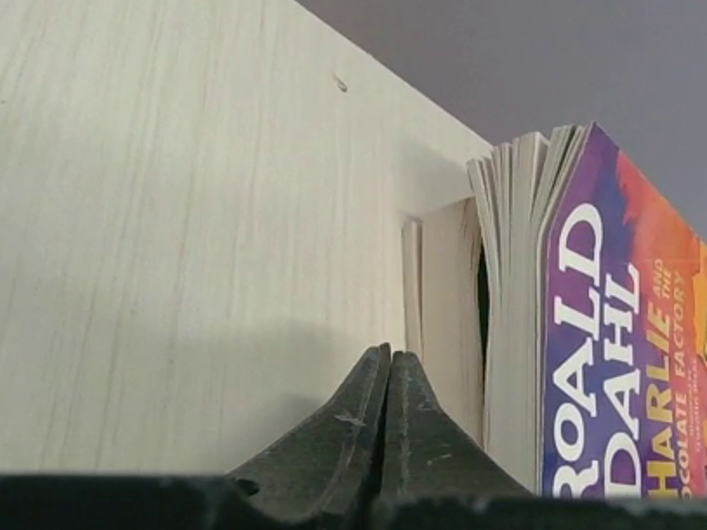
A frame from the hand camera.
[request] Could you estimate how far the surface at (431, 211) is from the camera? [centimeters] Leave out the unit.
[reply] 24.3
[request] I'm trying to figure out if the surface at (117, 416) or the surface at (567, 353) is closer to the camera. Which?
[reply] surface at (117, 416)
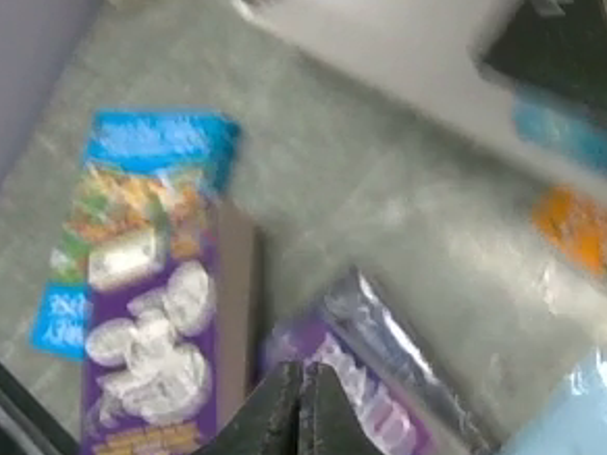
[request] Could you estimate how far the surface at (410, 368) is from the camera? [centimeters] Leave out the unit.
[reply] 46.2
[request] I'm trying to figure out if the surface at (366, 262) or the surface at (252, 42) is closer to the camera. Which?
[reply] surface at (366, 262)
